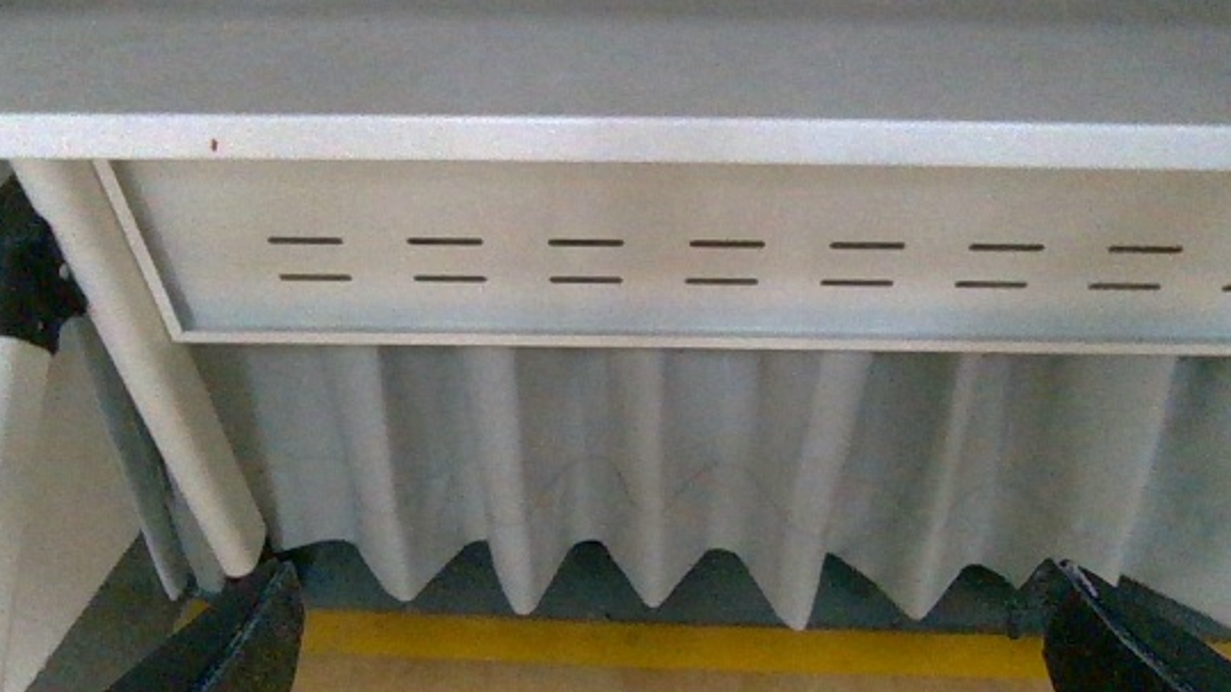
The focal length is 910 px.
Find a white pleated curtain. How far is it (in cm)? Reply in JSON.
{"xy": [711, 469], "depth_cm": 76.3}
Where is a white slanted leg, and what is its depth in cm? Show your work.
Position in the image: (151, 387)
Endpoints: (119, 372), (178, 342)
Size in pixels = sqrt((178 - 119)^2 + (372 - 342)^2) = 66 px
True size: about 4.2 cm
Depth = focal length * true size / size in pixels = 910 * 4.2 / 66 = 57.9 cm
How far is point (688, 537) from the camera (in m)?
0.80
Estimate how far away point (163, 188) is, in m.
0.51
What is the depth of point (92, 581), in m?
0.68
